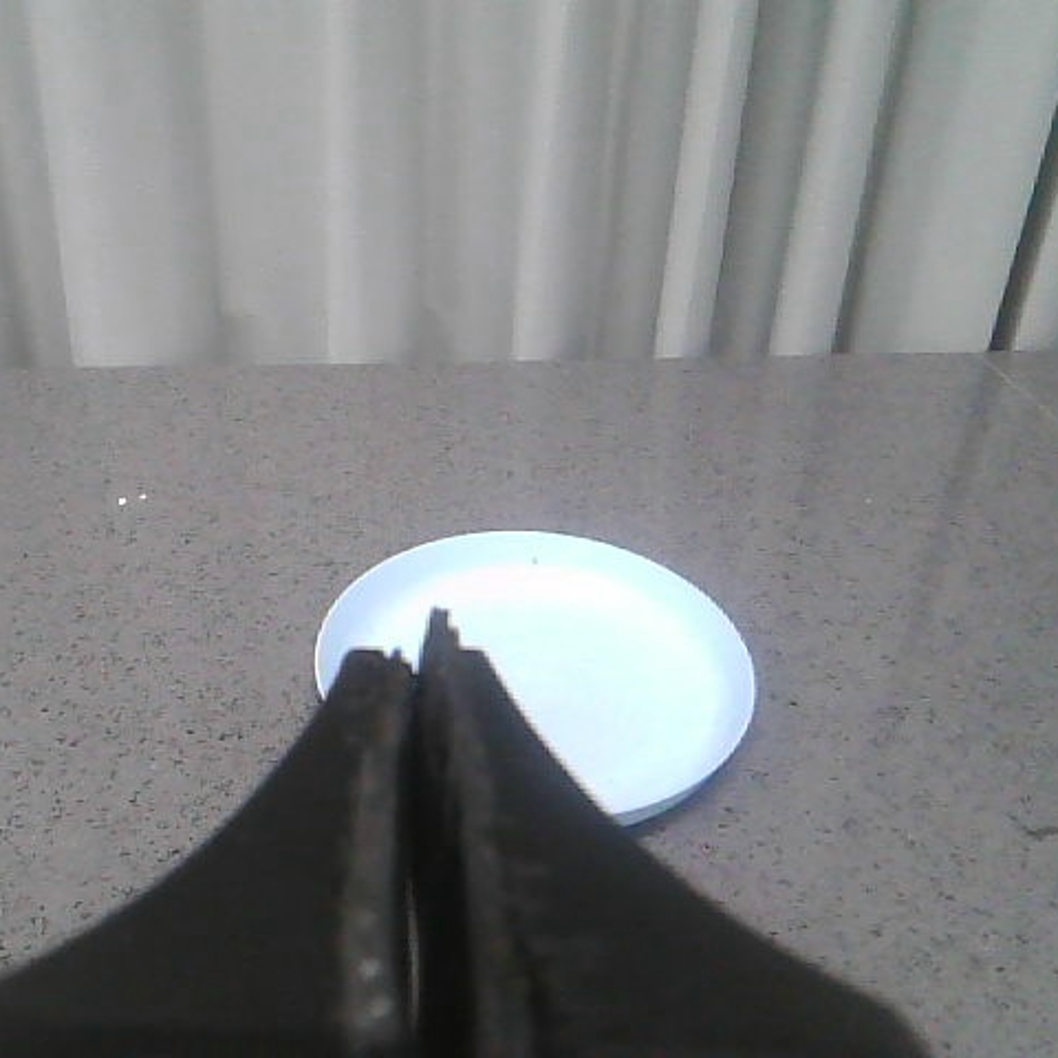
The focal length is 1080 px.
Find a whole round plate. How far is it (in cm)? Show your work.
Location: (622, 662)
Endpoints: (365, 574), (742, 736)
Size in the image = √((742 − 365)² + (736 − 574)²) = 410 px
Physical size ≈ 18.1 cm
Depth = focal length × physical size ÷ size in the image = 1080 × 18.1 ÷ 410 = 47.7 cm
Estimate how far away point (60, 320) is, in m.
0.75
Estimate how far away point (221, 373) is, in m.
0.75
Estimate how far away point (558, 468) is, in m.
0.64
